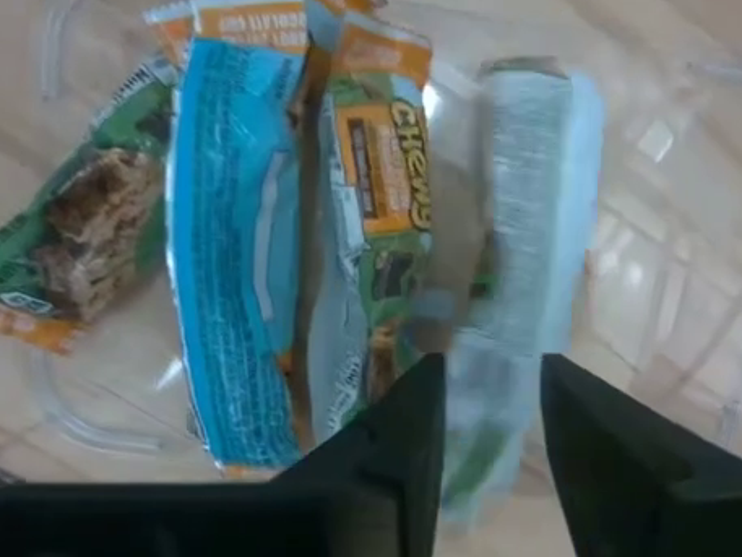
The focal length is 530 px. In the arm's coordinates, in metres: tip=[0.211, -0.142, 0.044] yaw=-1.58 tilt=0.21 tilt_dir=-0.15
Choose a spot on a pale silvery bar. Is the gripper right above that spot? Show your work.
Pale silvery bar: pixel (526, 281)
Where the gripper would land: (477, 330)
Offset right in the picture ≈ 0.014 m
Offset up in the picture ≈ 0.013 m
Picture right, in the arm's axes = (cos(yaw), sin(yaw)) = (cos(-1.58), sin(-1.58)) = (-0.009, -1.000)
Picture up, in the arm's axes = (-sin(yaw), cos(yaw)) = (1.000, -0.009)
Move = offset right × picture right + offset up × picture up = 0.014 × (-0.009, -1.000) + 0.013 × (1.000, -0.009) = (0.013, -0.014) m
New position = tip + move = (0.211, -0.142) + (0.013, -0.014) = (0.224, -0.156) m
Distance to move = √(0.013² + (-0.014)²) = 0.019 m
Lined up (within 0.02 m)? 0.019 < 0.02, so yes
